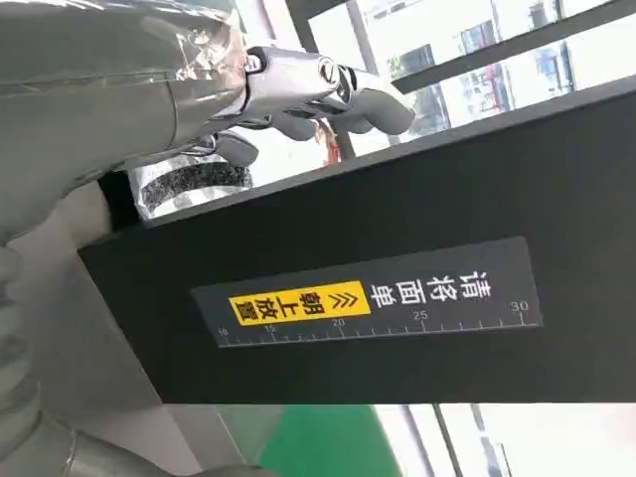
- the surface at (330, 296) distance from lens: 9.2 in
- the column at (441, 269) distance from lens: 8.0 in
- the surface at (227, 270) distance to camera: 10.1 in
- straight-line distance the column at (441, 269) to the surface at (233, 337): 5.7 in
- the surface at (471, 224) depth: 7.4 in
